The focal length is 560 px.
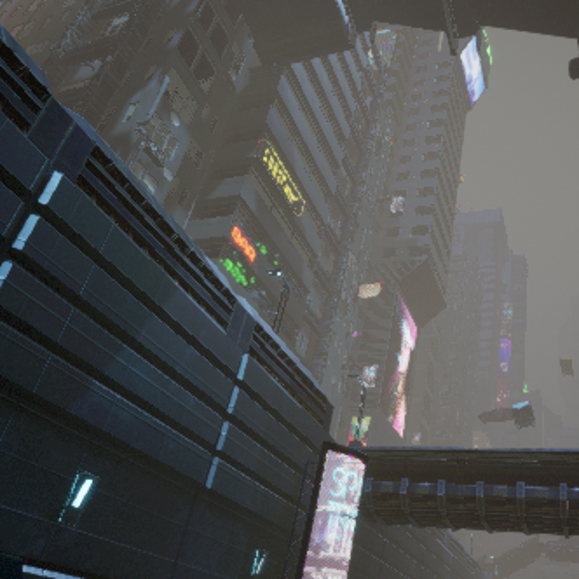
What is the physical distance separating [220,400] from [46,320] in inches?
185

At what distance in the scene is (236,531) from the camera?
13.7m

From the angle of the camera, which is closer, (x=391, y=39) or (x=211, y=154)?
(x=211, y=154)

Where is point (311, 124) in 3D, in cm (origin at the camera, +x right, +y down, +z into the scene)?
(196, -1143, 4272)

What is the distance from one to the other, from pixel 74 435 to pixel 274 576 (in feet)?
25.6

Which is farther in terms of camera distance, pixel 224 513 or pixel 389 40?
pixel 389 40

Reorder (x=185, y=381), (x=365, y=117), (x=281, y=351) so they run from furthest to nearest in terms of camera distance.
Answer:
1. (x=365, y=117)
2. (x=281, y=351)
3. (x=185, y=381)

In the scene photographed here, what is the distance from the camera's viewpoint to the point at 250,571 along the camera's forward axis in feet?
45.8

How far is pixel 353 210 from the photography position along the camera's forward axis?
50095 mm

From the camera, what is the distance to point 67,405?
10001 millimetres

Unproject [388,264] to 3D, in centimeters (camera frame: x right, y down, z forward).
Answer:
(1122, -263, 6257)

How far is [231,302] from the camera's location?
50.2ft

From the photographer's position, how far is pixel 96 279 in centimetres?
1095

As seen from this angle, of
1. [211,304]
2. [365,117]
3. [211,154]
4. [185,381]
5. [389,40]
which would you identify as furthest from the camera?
[389,40]

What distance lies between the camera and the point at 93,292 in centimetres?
1084

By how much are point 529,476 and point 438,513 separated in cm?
345

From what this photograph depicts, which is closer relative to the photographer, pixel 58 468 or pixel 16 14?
pixel 58 468

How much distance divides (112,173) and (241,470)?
7273mm

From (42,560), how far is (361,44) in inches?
2053

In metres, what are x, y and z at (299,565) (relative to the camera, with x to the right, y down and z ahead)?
(0.24, 7.78, 14.93)

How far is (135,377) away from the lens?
37.3 feet

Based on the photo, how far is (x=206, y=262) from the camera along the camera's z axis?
14855 mm

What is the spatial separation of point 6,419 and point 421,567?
22.7m
